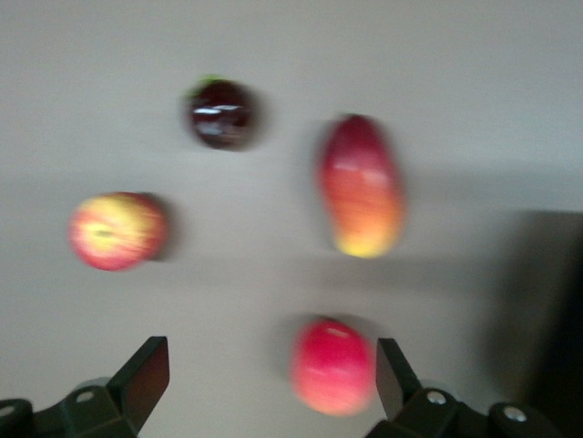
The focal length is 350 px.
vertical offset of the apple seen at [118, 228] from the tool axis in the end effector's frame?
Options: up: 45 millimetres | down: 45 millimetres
up: 45 millimetres
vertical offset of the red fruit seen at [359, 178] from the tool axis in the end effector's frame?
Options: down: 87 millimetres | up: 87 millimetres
up: 87 millimetres
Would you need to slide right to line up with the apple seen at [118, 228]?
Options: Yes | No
No
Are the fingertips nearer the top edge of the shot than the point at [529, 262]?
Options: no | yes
no
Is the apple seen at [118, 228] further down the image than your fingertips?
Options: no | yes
no
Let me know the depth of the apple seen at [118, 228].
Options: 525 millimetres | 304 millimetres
304 millimetres
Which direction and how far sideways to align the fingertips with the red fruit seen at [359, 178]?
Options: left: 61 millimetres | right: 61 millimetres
right: 61 millimetres
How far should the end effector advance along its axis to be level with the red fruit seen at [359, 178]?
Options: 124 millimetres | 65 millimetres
124 millimetres
